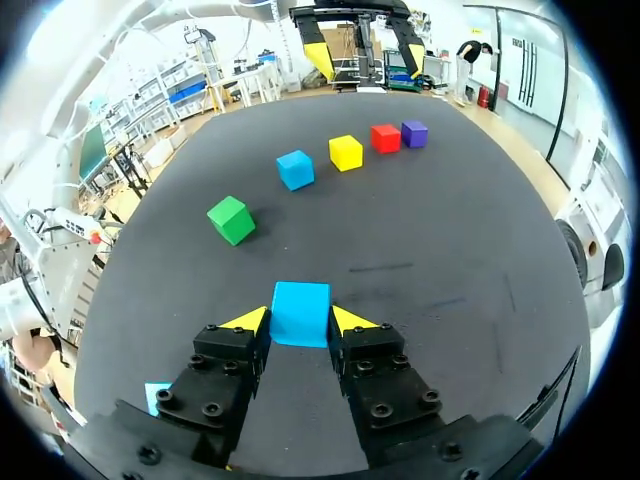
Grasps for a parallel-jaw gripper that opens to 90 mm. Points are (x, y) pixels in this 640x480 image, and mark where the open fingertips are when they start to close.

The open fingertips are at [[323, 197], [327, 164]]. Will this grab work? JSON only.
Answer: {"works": false, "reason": "misses"}

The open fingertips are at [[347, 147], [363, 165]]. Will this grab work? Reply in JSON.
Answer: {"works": true}

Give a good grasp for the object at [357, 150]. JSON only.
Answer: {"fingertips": [[318, 161], [367, 151]]}

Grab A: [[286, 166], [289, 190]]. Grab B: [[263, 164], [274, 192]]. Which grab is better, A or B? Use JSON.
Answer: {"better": "A", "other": "slips"}

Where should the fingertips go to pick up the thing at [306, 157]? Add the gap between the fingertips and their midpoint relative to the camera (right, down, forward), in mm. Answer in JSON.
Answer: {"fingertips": [[275, 184], [317, 167]], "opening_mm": 54, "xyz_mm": [-10, -65, 235]}

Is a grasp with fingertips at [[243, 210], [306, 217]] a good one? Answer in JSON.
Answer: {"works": false, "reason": "finger_hits_object"}

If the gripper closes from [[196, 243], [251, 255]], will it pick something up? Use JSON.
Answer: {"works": false, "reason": "slips"}

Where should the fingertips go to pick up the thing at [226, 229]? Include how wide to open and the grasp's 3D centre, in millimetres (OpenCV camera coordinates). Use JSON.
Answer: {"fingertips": [[202, 244], [267, 206]], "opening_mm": 77, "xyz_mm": [-71, -8, 202]}

